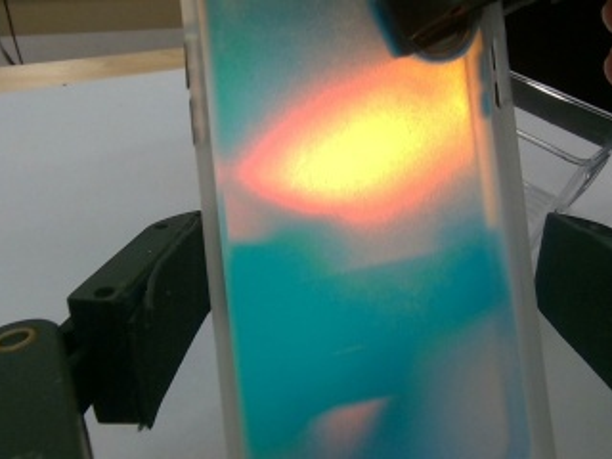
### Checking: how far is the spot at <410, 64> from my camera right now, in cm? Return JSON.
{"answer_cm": 10.0}

